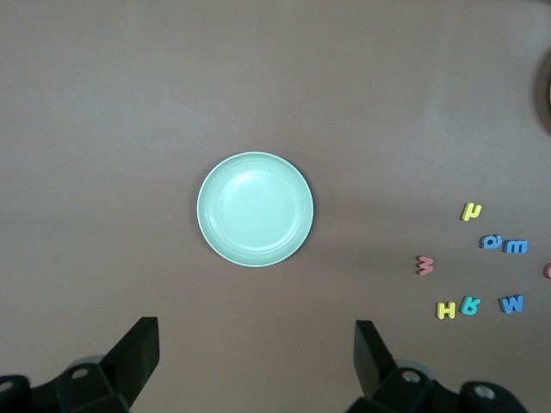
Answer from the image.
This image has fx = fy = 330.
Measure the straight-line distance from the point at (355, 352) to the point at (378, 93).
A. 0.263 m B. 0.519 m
B.
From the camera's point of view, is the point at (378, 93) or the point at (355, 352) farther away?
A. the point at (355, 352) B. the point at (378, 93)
B.
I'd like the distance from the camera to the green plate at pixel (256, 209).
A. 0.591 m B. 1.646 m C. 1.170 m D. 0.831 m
A.
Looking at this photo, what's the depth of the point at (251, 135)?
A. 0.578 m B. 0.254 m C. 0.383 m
A.
